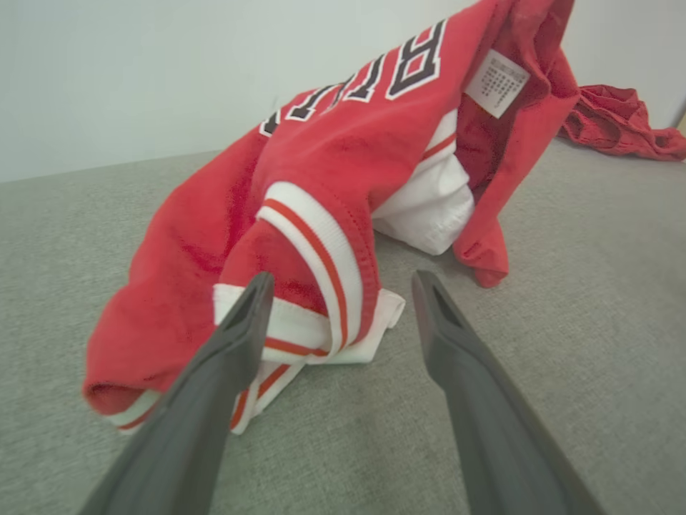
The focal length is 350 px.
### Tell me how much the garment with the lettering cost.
I can't tell its price from a photo.

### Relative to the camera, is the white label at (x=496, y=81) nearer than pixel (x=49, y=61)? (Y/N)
Y

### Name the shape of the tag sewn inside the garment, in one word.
Rectangular

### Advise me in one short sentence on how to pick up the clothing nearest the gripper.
Pinch a thick fold of the fabric firmly and lift slowly so it doesn't slip or snag.

